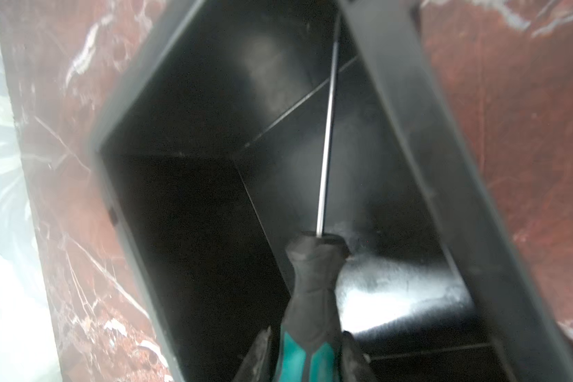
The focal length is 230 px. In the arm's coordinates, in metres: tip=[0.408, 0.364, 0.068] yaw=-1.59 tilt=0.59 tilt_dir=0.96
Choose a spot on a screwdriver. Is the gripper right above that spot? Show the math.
Screwdriver: at (307, 377)
Spot straight below the gripper: (340, 287)
Offset right in the picture ≈ 0.014 m (as if seen from straight overhead; perspective puts the point's pixel left of the landing spot)
Offset up in the picture ≈ 0.006 m (as if seen from straight overhead; perspective puts the point's pixel below the landing spot)
Picture right, in the arm's axes = (cos(yaw), sin(yaw)) = (cos(-1.59), sin(-1.59)) = (-0.019, -1.000)
Picture up, in the arm's axes = (-sin(yaw), cos(yaw)) = (1.000, -0.019)
Move = offset right · picture right + offset up · picture up = 0.014 · (-0.019, -1.000) + 0.006 · (1.000, -0.019) = (0.006, -0.014) m
Target = tip + move = (0.408, 0.364) + (0.006, -0.014) = (0.414, 0.350) m
Length of the move = √(0.006² + (-0.014)²) = 0.015 m
Lined up (within 0.02 m)? 0.015 < 0.02, so yes
